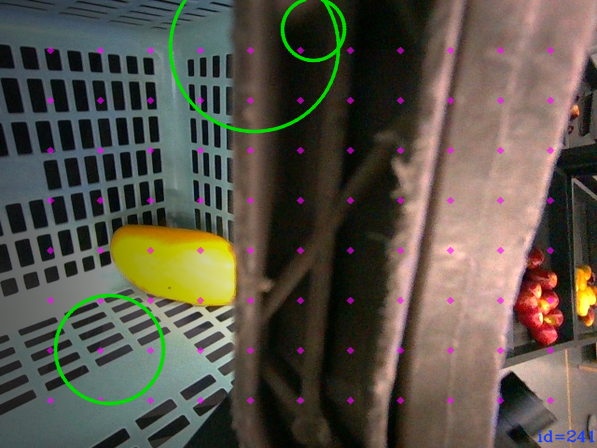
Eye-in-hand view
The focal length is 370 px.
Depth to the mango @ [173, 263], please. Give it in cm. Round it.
27

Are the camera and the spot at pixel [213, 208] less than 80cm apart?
Yep

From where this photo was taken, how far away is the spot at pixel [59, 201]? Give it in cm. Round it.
27

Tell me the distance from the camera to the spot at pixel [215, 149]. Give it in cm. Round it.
29

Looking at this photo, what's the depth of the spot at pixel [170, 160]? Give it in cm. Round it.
32

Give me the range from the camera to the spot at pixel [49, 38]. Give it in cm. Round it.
24

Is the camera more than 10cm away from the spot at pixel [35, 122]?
Yep

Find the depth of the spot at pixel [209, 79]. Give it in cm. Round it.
28

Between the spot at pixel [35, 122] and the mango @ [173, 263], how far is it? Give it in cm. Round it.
13

